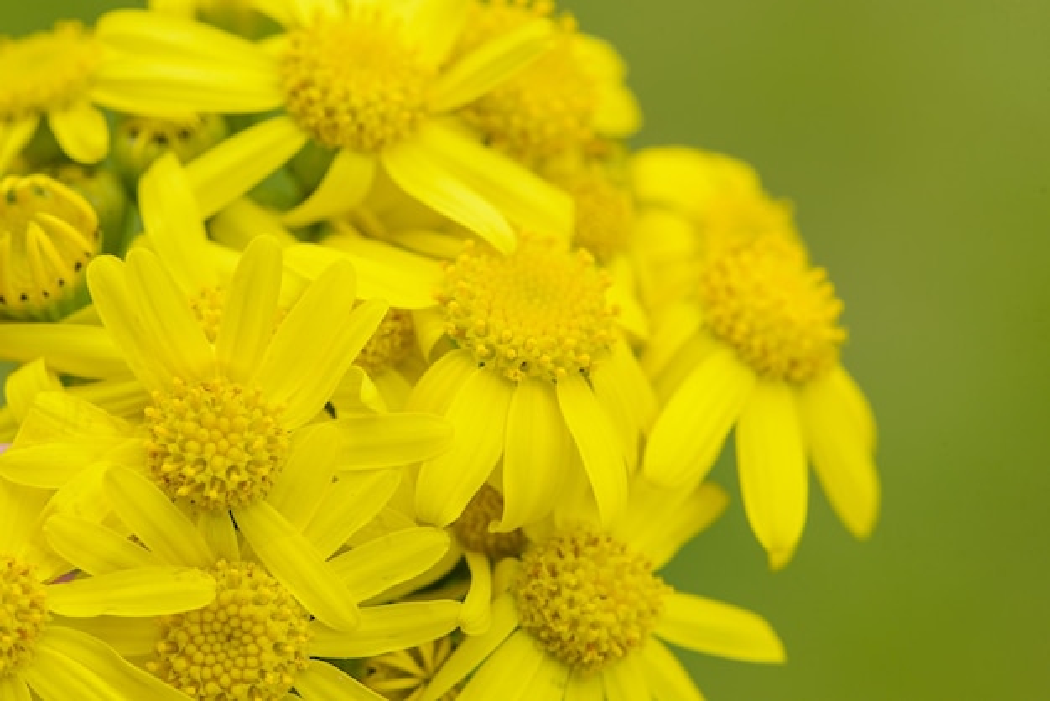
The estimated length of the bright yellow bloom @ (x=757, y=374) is 19 mm.
